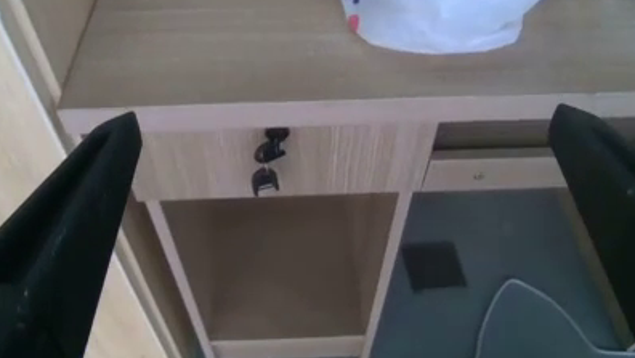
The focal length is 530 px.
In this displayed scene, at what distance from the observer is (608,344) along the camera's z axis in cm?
101.8

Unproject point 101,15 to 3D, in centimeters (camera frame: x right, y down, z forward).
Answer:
(-20.3, -15.3, 47.6)

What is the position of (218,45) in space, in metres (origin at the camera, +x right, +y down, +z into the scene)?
(-0.088, -0.117, 0.455)

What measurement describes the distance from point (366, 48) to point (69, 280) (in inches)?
15.71

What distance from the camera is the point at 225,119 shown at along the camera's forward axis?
42.1 cm

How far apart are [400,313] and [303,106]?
71.1 centimetres

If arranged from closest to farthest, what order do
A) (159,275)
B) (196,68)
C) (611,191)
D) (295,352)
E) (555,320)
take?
(611,191), (196,68), (159,275), (295,352), (555,320)

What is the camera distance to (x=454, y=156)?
0.512 m

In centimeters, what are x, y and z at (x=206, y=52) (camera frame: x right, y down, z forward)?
(-9.8, -10.9, 44.9)

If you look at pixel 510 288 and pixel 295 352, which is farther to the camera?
pixel 510 288

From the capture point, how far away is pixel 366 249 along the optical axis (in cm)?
82.0

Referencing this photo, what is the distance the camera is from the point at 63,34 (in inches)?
16.45

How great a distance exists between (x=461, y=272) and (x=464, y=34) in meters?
0.744

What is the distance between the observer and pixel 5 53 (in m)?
0.358

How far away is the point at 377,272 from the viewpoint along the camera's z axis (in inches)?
28.91

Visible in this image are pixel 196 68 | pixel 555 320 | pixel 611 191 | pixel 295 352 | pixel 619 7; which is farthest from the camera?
pixel 555 320

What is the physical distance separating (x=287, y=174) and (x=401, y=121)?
0.125 meters

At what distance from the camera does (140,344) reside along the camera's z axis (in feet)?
2.487

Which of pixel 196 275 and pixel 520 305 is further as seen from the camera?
pixel 520 305

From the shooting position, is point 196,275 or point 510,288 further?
point 510,288

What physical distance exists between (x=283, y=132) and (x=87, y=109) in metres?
0.160

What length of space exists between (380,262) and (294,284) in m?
0.277

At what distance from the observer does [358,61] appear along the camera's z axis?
44.8cm
